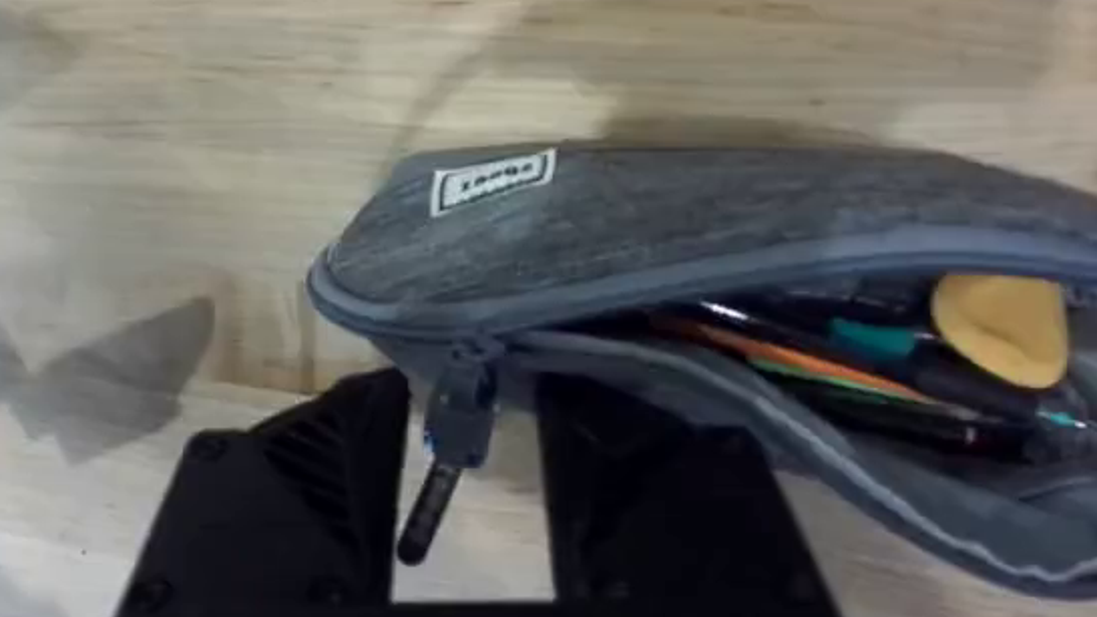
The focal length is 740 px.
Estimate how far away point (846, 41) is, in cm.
22.2
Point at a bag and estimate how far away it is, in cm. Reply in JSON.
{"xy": [511, 244], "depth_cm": 18.0}
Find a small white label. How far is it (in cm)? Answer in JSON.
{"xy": [471, 183], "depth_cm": 21.1}
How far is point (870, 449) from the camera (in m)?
0.218
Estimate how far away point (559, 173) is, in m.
0.207
